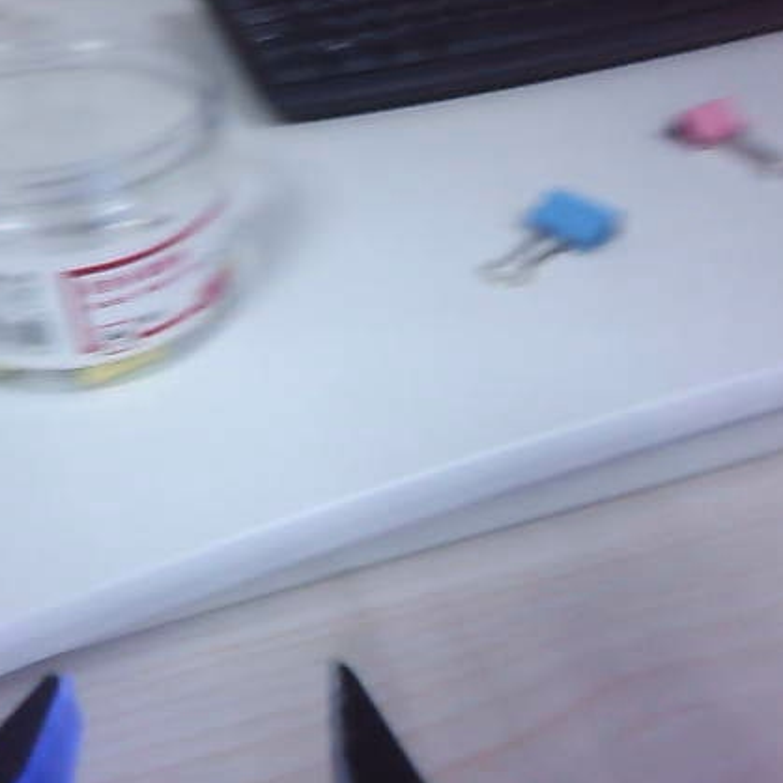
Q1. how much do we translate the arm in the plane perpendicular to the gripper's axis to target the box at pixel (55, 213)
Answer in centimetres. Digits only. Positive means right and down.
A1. [-4.8, -0.9]

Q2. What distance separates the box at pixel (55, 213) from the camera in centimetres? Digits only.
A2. 20.7

